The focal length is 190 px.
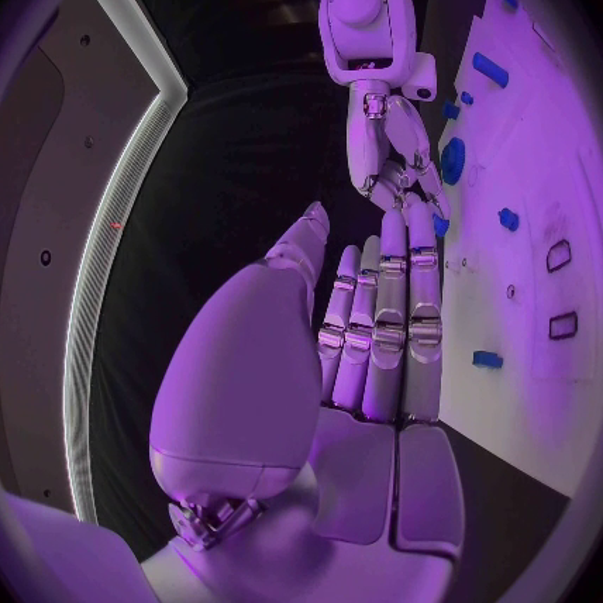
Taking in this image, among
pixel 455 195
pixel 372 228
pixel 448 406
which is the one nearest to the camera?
pixel 448 406

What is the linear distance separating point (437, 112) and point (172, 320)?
100.1 cm

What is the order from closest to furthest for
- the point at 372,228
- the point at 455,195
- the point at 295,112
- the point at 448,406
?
the point at 448,406, the point at 455,195, the point at 372,228, the point at 295,112

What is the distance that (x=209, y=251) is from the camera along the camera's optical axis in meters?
0.681

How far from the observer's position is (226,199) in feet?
2.294

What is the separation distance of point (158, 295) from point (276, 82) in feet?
3.427

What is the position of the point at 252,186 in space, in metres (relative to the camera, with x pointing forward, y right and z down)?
(0.679, -0.188, -0.359)

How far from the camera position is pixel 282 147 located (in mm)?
678

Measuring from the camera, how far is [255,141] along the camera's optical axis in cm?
71.2

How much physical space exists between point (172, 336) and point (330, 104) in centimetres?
104.0

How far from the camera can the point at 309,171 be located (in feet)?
2.090

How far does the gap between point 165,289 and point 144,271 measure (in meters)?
0.214

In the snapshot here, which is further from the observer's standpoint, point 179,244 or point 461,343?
point 179,244

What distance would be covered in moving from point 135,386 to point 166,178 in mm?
915

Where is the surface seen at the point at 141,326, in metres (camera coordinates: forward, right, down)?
(0.723, -0.768, 0.102)

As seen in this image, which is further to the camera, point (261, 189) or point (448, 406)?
point (261, 189)

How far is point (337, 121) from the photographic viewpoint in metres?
0.641

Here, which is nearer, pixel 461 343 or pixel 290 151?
pixel 461 343

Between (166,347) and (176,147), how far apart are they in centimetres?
94.2

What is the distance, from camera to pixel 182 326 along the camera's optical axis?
66.8cm

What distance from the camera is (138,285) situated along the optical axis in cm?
75.9

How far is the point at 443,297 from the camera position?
23.2 centimetres

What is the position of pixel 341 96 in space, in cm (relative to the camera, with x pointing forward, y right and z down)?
(65.2, 18.7, -73.0)
